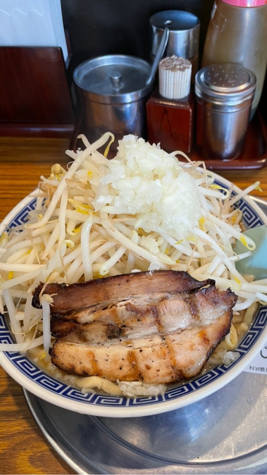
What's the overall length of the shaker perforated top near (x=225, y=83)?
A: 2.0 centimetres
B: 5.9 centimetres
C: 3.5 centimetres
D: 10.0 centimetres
B

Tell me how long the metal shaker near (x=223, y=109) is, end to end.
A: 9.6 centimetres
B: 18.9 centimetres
A

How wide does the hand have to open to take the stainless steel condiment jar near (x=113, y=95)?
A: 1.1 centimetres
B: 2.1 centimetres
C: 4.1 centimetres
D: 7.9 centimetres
D

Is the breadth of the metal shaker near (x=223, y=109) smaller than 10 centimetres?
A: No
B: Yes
B

